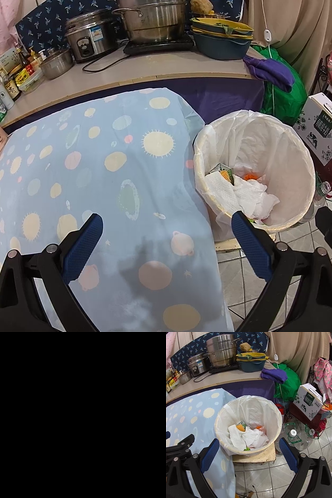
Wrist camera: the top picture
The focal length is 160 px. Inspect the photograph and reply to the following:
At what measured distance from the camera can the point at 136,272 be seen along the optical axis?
0.656 ft

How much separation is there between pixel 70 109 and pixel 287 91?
709mm

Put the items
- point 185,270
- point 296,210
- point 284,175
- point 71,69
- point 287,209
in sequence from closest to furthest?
point 185,270 < point 296,210 < point 287,209 < point 284,175 < point 71,69

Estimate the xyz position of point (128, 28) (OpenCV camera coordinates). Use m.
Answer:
(-0.151, -0.548, 0.464)

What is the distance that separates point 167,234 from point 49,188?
265 mm

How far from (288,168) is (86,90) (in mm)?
609

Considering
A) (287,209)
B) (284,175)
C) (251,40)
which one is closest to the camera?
(287,209)

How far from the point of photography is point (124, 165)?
0.302 meters

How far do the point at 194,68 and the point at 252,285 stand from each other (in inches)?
43.58

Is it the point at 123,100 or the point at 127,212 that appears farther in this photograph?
the point at 123,100

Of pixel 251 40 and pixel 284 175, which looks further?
pixel 251 40

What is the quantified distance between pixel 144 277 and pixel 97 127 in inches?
13.01

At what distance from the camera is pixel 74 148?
337 millimetres

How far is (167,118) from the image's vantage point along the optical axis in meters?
0.363

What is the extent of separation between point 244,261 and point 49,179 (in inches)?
39.59

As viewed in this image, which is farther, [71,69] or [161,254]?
[71,69]

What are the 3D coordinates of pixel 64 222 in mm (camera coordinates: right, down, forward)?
(-187, 105, 244)

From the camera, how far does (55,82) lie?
1.817 ft

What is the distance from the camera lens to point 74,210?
0.257 metres

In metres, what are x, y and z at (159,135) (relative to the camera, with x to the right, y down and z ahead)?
(-0.013, -0.062, 0.335)

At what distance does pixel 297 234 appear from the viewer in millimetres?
769

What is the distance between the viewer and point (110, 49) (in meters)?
0.621

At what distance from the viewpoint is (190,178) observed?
282 mm
